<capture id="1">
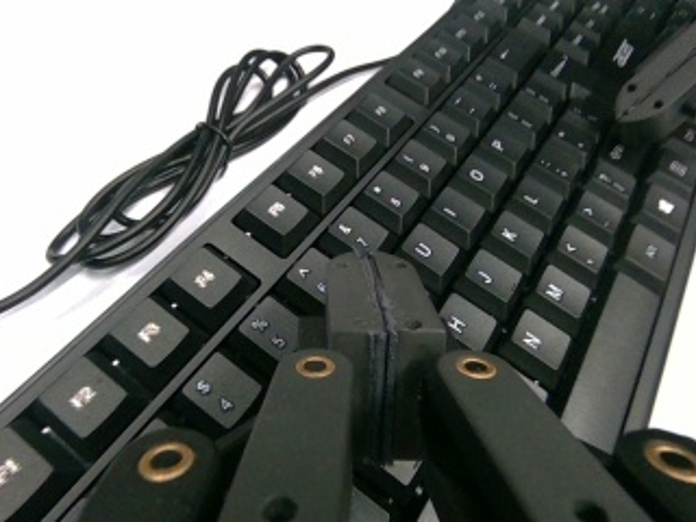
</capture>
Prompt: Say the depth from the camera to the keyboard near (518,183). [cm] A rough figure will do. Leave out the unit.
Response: 16

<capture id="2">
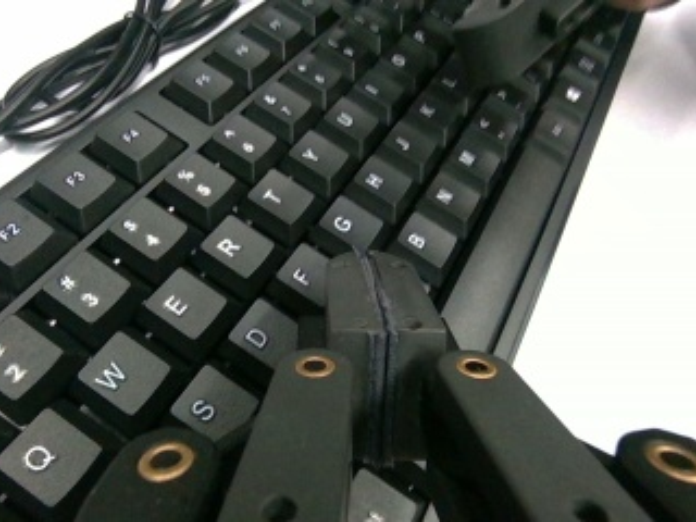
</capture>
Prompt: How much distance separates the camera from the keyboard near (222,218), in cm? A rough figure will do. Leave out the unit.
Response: 12

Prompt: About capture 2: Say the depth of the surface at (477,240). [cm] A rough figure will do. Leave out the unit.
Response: 14

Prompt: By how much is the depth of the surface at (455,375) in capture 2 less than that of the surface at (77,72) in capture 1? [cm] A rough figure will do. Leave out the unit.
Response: 11

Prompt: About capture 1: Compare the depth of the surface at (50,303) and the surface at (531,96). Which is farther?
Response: surface at (531,96)

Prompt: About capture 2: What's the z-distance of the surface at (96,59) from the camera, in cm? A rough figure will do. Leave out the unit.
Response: 15

